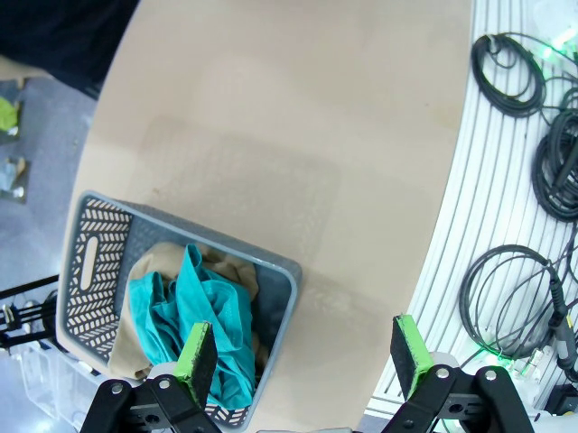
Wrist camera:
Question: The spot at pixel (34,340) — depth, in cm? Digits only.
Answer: 103.4

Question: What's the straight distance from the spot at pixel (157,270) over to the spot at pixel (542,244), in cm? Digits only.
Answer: 67.3

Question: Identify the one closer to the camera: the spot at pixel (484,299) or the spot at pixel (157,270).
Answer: spot at pixel (157,270)

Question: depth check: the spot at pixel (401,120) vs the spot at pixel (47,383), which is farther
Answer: spot at pixel (47,383)

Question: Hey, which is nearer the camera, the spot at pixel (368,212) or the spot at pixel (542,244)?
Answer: spot at pixel (368,212)

